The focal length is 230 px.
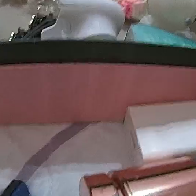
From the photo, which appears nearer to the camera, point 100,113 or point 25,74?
point 25,74

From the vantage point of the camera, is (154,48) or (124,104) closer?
(154,48)

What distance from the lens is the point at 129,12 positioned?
0.210 meters

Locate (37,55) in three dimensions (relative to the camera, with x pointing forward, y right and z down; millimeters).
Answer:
(102, -28, -20)

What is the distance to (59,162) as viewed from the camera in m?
0.121

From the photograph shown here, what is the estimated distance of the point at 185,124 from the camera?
12.5 centimetres

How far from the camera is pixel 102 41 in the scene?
10.4 centimetres

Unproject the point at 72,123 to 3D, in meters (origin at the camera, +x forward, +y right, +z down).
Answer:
(0.140, -0.016, 0.016)

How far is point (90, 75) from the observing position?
0.114 metres

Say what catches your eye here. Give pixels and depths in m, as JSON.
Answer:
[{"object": "pink storage box", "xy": [47, 93], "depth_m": 0.119}]

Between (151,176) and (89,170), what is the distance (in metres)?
0.046

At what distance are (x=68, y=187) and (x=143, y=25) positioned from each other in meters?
0.119

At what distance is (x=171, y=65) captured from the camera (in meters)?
0.118

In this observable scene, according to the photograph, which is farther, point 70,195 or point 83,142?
point 83,142

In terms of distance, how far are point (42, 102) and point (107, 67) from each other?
0.041 metres

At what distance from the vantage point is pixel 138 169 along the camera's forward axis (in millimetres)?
88

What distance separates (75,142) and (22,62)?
57mm

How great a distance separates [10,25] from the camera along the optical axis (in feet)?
0.678
